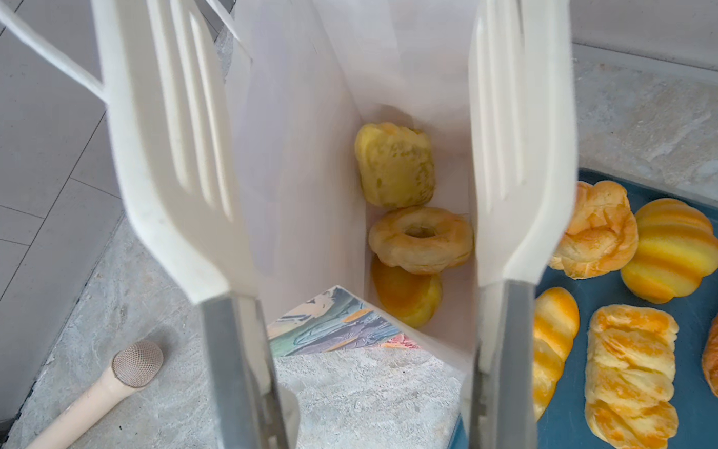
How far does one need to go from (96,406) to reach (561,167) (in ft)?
1.72

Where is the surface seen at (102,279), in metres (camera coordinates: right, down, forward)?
(-0.349, 0.072, 0.492)

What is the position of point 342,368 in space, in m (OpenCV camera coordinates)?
(-0.017, 0.149, 0.375)

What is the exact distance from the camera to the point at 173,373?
0.43 meters

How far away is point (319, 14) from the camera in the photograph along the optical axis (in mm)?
234

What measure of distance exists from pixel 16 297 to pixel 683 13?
0.85m

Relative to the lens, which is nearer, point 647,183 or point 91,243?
point 647,183

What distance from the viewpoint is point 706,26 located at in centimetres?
34.2

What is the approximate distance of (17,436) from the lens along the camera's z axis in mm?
461

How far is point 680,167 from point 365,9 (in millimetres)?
353

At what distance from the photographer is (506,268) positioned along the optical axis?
0.07 metres

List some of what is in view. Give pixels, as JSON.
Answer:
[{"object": "ring", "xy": [421, 237]}, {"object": "paper bag", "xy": [330, 66]}]

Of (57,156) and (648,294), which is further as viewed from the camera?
(57,156)

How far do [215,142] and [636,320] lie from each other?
34.3 cm

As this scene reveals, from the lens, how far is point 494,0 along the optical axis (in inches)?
3.28

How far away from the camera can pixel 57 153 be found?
1.579 ft

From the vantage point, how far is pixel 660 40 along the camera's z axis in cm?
37.2

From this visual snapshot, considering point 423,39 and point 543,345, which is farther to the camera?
point 543,345
